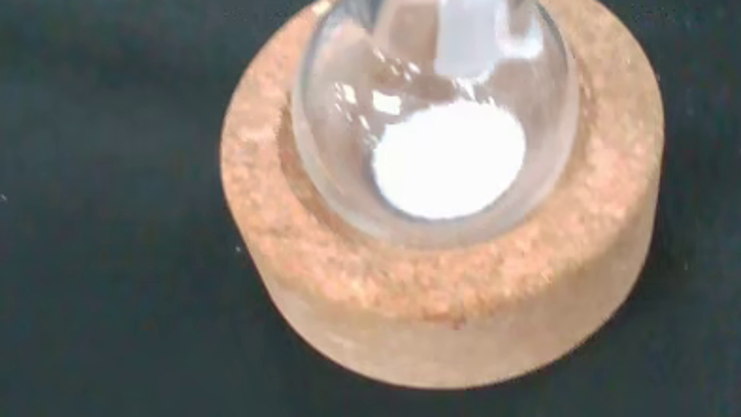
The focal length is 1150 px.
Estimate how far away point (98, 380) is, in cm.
22.3
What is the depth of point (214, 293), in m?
0.23
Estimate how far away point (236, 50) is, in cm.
25.8
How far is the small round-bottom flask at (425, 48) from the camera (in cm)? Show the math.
Real size: about 4.3 cm
Endpoints: (308, 48), (564, 48)
Size in pixels = 564 - 308 = 256 px
Depth = focal length * real size / size in pixels = 1150 * 4.3 / 256 = 19.3 cm
